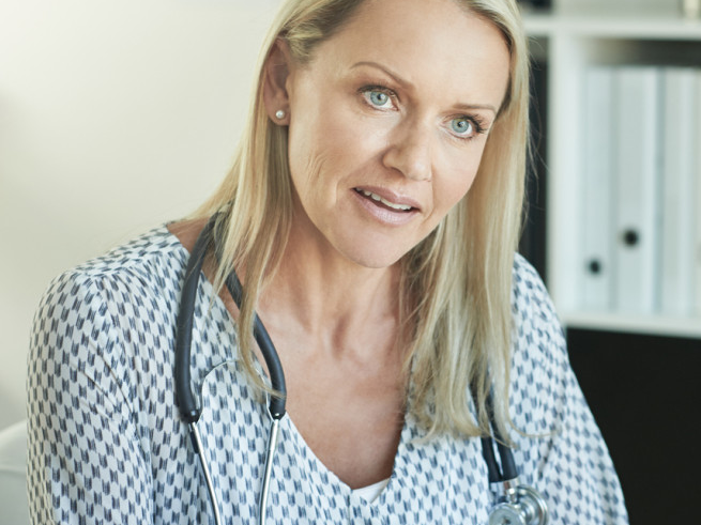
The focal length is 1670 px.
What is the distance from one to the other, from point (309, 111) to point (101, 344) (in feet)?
1.06

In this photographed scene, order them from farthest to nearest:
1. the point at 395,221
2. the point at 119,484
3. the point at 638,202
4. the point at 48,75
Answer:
the point at 48,75, the point at 638,202, the point at 395,221, the point at 119,484

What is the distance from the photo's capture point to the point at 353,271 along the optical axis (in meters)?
1.58

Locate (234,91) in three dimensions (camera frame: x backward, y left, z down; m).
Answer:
(-3.35, 0.23, -0.34)

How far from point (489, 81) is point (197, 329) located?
1.19ft

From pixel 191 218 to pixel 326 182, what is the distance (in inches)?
5.7

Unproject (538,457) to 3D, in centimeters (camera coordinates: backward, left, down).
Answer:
(-159, -18, 19)

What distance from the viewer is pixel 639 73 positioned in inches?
98.6

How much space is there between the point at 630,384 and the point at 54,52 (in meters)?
1.54

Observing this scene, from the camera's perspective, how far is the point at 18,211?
3.62 meters

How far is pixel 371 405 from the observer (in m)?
1.54

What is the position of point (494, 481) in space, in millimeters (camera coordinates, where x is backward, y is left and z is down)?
(-1532, -133, 202)

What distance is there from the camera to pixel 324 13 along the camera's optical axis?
1.51 metres

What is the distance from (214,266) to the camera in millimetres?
1478

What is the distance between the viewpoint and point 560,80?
2.56 meters

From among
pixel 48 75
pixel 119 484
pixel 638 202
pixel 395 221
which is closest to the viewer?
pixel 119 484

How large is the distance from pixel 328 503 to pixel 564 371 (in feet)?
1.08

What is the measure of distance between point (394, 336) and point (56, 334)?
38cm

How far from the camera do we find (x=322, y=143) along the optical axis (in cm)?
150

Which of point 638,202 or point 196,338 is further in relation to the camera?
point 638,202

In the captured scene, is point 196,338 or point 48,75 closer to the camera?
point 196,338

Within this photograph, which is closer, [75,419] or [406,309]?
[75,419]

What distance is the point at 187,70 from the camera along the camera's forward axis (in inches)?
134
